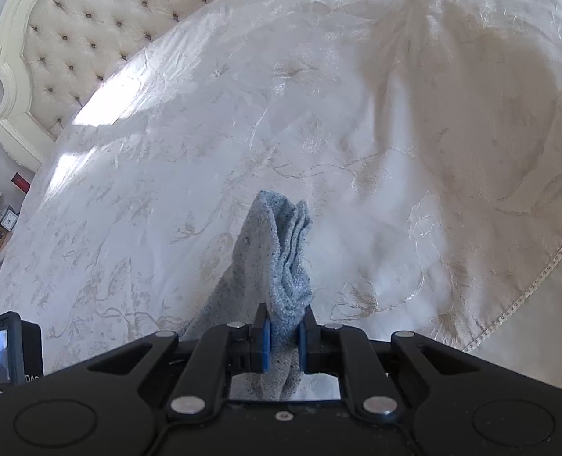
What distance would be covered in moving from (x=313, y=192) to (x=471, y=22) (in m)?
0.258

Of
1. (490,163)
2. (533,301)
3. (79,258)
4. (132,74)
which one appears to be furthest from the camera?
(132,74)

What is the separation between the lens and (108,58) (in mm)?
1325

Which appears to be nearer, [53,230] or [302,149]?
[302,149]

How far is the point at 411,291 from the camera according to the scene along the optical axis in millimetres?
241

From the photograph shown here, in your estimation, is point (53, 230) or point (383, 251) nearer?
point (383, 251)

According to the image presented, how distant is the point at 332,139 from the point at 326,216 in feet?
0.368

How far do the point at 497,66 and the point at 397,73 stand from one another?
13.9 cm

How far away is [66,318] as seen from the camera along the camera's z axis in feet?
1.530

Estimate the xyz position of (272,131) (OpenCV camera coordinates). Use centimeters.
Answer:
(-1.2, -13.8, 45.4)

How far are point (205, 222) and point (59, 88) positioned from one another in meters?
1.579

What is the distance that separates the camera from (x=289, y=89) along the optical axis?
1.633 feet

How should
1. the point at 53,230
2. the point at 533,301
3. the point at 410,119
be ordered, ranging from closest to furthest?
the point at 533,301 → the point at 410,119 → the point at 53,230

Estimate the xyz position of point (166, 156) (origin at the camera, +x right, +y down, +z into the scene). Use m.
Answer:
(-0.225, -0.141, 0.605)

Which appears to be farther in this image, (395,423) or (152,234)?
(152,234)

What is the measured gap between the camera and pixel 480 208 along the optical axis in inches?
9.36

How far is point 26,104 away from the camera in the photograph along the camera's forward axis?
4.218 feet

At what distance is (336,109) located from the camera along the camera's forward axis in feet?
1.317

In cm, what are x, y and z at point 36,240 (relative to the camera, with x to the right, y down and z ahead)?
(-78.9, 3.7, 83.5)

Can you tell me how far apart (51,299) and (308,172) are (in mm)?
573

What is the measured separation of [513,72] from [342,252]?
23.0cm

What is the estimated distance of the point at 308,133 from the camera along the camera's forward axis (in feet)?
1.341

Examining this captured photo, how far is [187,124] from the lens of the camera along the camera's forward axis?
2.138 ft
